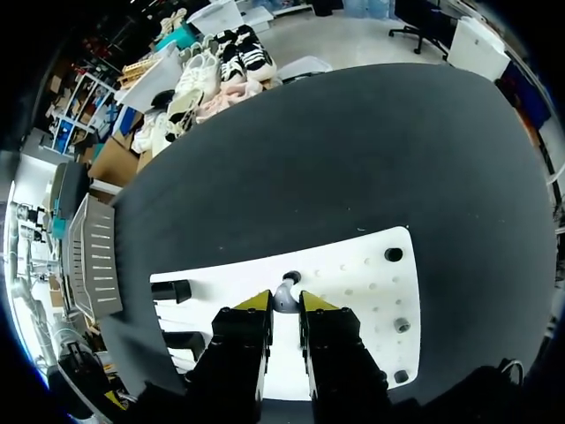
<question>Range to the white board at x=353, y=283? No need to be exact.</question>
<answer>roughly 133 mm</answer>
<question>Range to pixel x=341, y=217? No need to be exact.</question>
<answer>roughly 149 mm</answer>
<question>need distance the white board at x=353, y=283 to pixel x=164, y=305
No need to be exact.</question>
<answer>roughly 222 mm</answer>
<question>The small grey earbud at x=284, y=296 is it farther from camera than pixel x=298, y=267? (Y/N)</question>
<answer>N</answer>
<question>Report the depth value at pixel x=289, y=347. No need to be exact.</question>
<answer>roughly 138 mm</answer>
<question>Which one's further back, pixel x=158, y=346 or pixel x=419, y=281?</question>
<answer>pixel x=158, y=346</answer>
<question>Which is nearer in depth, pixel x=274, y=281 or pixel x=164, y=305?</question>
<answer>pixel x=274, y=281</answer>
